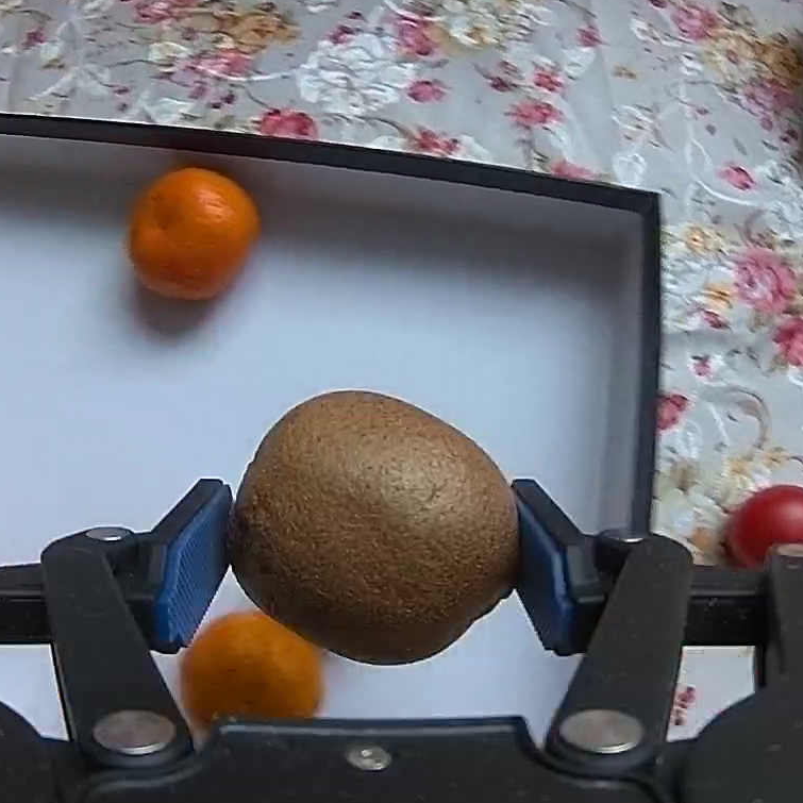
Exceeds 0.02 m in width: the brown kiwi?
yes

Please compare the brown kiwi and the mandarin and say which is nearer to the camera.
the brown kiwi

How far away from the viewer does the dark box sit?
roughly 0.230 m

